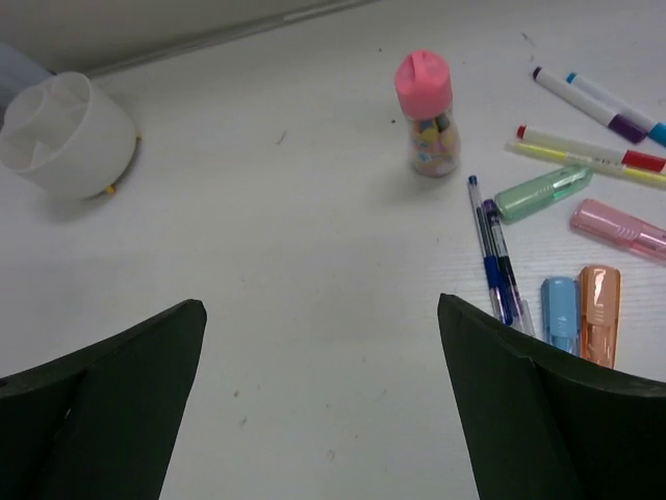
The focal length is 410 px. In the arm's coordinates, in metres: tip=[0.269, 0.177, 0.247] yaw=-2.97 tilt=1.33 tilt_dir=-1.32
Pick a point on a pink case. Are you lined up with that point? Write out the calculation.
Pink case: at (595, 218)
Where the gripper would land if it went straight down: (418, 386)
Offset right in the picture ≈ 0.162 m
Offset up in the picture ≈ 0.122 m
Picture right, in the arm's axes = (cos(yaw), sin(yaw)) = (cos(-2.97), sin(-2.97)) = (-0.985, -0.171)
Picture up, in the arm's axes = (-sin(yaw), cos(yaw)) = (0.171, -0.985)
Move = offset right × picture right + offset up × picture up = 0.162 × (-0.985, -0.171) + 0.122 × (0.171, -0.985) = (-0.139, -0.148) m
New position = tip + move = (0.269, 0.177) + (-0.139, -0.148) = (0.130, 0.029) m
Length of the move = √((-0.139)² + (-0.148)²) = 0.203 m
Lined up (within 0.02 m)? 0.203 ≥ 0.02, so no
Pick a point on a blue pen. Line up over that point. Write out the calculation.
Blue pen: at (495, 283)
Where the gripper would land if it went straight down: (418, 386)
Offset right in the picture ≈ 0.075 m
Offset up in the picture ≈ 0.078 m
Picture right, in the arm's axes = (cos(yaw), sin(yaw)) = (cos(-2.97), sin(-2.97)) = (-0.985, -0.171)
Picture up, in the arm's axes = (-sin(yaw), cos(yaw)) = (0.171, -0.985)
Move = offset right × picture right + offset up × picture up = 0.075 × (-0.985, -0.171) + 0.078 × (0.171, -0.985) = (-0.061, -0.090) m
New position = tip + move = (0.269, 0.177) + (-0.061, -0.090) = (0.208, 0.087) m
Length of the move = √((-0.061)² + (-0.090)²) = 0.109 m
Already lined up (within 0.02 m)? 0.109 ≥ 0.02, so no
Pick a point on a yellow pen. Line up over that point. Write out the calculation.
Yellow pen: at (607, 167)
Where the gripper would land if it went straight down: (418, 386)
Offset right in the picture ≈ 0.184 m
Offset up in the picture ≈ 0.171 m
Picture right, in the arm's axes = (cos(yaw), sin(yaw)) = (cos(-2.97), sin(-2.97)) = (-0.985, -0.171)
Picture up, in the arm's axes = (-sin(yaw), cos(yaw)) = (0.171, -0.985)
Move = offset right × picture right + offset up × picture up = 0.184 × (-0.985, -0.171) + 0.171 × (0.171, -0.985) = (-0.152, -0.200) m
New position = tip + move = (0.269, 0.177) + (-0.152, -0.200) = (0.117, -0.023) m
Length of the move = √((-0.152)² + (-0.200)²) = 0.251 m
Already lined up (within 0.02 m)? 0.251 ≥ 0.02, so no
